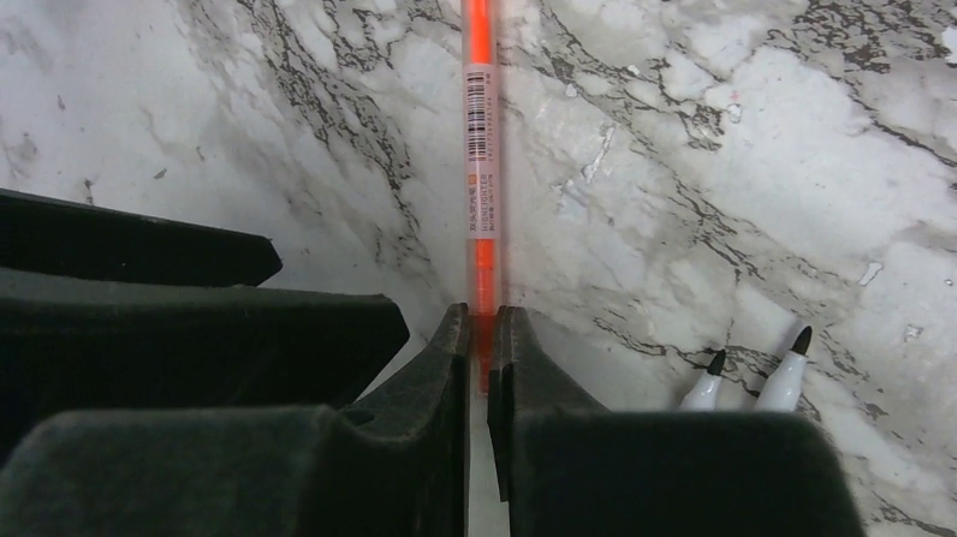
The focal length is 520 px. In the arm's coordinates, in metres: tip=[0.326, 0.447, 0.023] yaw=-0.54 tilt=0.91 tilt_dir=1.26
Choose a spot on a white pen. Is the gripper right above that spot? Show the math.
White pen: pixel (780, 393)
Where the gripper would land: (495, 314)
Gap right in the picture ≈ 0.076 m
Gap up in the picture ≈ -0.018 m
Picture right, in the arm's axes = (cos(yaw), sin(yaw)) = (cos(-0.54), sin(-0.54)) = (0.858, -0.514)
Picture up, in the arm's axes = (-sin(yaw), cos(yaw)) = (0.514, 0.858)
Move = gap right × picture right + gap up × picture up = 0.076 × (0.858, -0.514) + (-0.018) × (0.514, 0.858) = (0.056, -0.055) m
New position = tip + move = (0.326, 0.447) + (0.056, -0.055) = (0.382, 0.392) m
Length of the move = √(0.056² + (-0.055)²) = 0.078 m
Lined up (within 0.02 m)? 0.078 ≥ 0.02, so no
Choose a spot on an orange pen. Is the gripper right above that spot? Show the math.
Orange pen: pixel (479, 237)
Where the gripper would land: (495, 314)
Gap right in the picture ≈ -0.003 m
Gap up in the picture ≈ 0.023 m
Picture right, in the arm's axes = (cos(yaw), sin(yaw)) = (cos(-0.54), sin(-0.54)) = (0.858, -0.514)
Picture up, in the arm's axes = (-sin(yaw), cos(yaw)) = (0.514, 0.858)
Move = gap right × picture right + gap up × picture up = -0.003 × (0.858, -0.514) + 0.023 × (0.514, 0.858) = (0.009, 0.021) m
New position = tip + move = (0.326, 0.447) + (0.009, 0.021) = (0.335, 0.468) m
Length of the move = √(0.009² + 0.021²) = 0.023 m
Lined up (within 0.02 m)? 0.023 ≥ 0.02, so no
